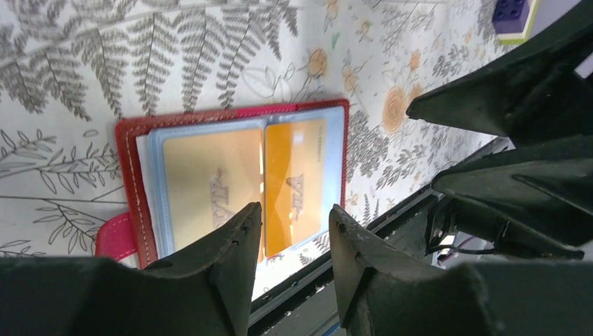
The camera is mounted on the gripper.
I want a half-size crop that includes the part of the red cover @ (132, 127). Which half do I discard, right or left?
right
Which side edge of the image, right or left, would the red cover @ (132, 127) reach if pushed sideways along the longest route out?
right
